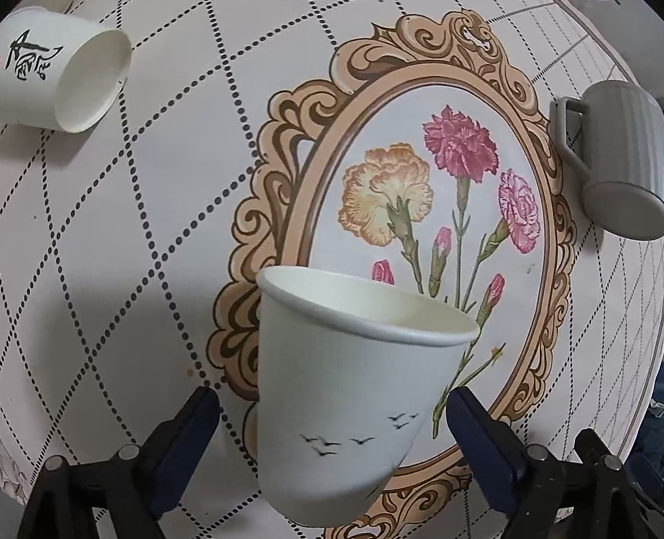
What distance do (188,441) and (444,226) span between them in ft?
0.469

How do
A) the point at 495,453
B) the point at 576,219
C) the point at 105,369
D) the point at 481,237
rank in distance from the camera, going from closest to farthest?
the point at 495,453, the point at 105,369, the point at 481,237, the point at 576,219

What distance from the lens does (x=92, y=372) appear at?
11.1cm

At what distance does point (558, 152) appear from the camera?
0.162 m

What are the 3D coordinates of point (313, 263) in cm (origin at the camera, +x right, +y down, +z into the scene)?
(-0.8, -0.3, 13.1)

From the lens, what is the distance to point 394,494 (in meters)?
0.143

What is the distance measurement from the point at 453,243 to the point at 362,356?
9.9cm

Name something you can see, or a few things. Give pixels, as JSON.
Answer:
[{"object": "grey ribbed mug", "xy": [625, 159]}]

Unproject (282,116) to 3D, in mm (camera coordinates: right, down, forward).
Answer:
(-23, -72, 127)

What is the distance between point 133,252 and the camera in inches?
4.56

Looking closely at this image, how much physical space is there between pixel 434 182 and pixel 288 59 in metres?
0.098

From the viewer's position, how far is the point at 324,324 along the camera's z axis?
68mm

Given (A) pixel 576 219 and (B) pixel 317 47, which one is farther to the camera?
(A) pixel 576 219

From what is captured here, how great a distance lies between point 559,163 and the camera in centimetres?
16.4

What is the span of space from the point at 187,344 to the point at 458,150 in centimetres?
16.7

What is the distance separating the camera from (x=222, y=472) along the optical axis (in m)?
0.124

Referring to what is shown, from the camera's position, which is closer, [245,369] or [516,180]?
[245,369]

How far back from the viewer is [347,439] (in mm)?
76
